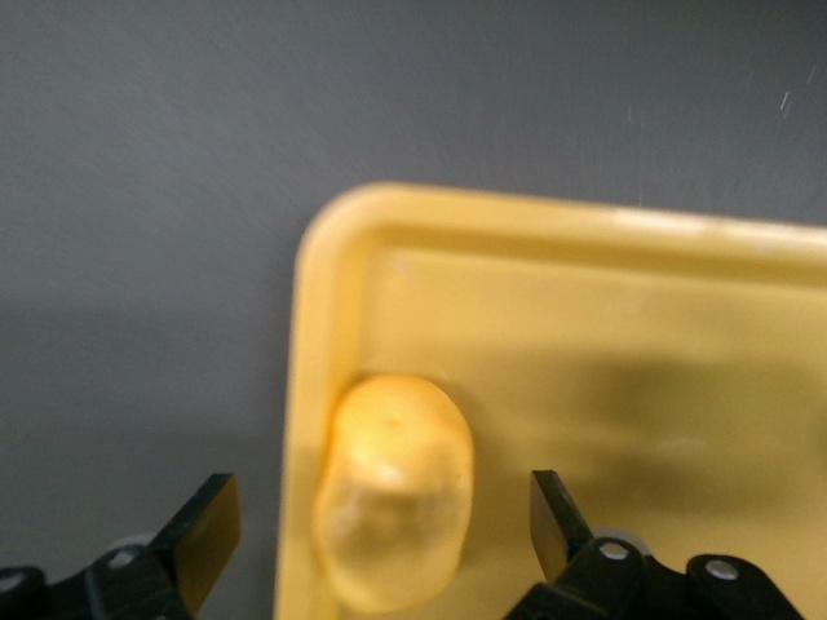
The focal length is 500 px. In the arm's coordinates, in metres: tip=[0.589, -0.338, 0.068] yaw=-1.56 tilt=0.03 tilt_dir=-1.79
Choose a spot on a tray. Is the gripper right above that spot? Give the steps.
Tray: pixel (633, 351)
Where the gripper would land: (388, 478)
Gap right in the image ≈ 0.111 m
Gap up in the image ≈ 0.037 m
Image right, in the arm's axes = (cos(yaw), sin(yaw)) = (cos(-1.56), sin(-1.56)) = (0.011, -1.000)
Image up, in the arm's axes = (-sin(yaw), cos(yaw)) = (1.000, 0.011)
Move = gap right * image right + gap up * image up = 0.111 * (0.011, -1.000) + 0.037 * (1.000, 0.011) = (0.038, -0.111) m
New position = tip + move = (0.589, -0.338) + (0.038, -0.111) = (0.627, -0.449) m
Distance to move = sqrt(0.038^2 + (-0.111)^2) = 0.117 m
Lined up (within 0.02 m)? 0.117 >= 0.02, so no
